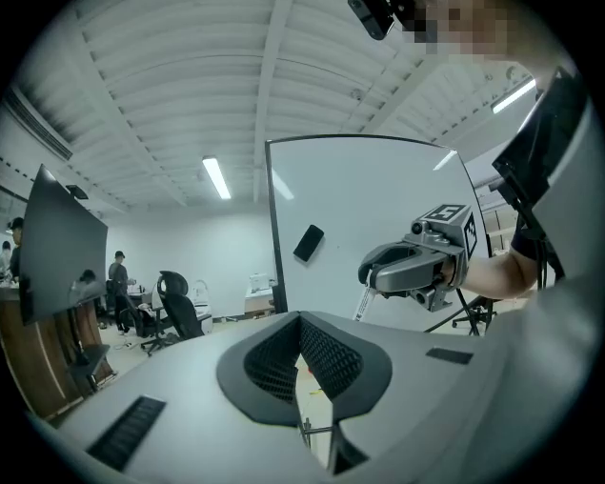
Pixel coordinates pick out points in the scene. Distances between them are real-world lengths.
Report the point-to-point distance between pixel <351, 276> and pixel <401, 151>.
Answer:
0.643 m or so.
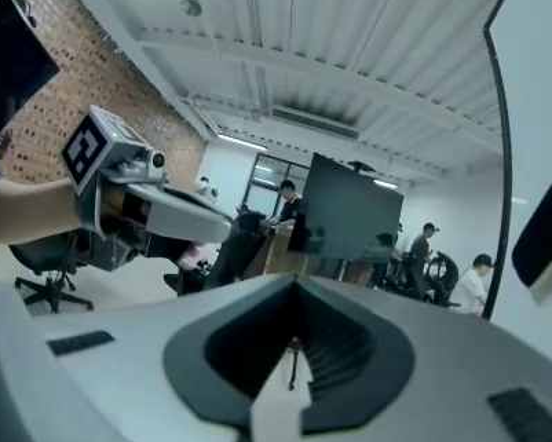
Report the point-to-point distance between pixel <288, 64> and pixel <278, 119>.
Answer:
1.041 m or so.
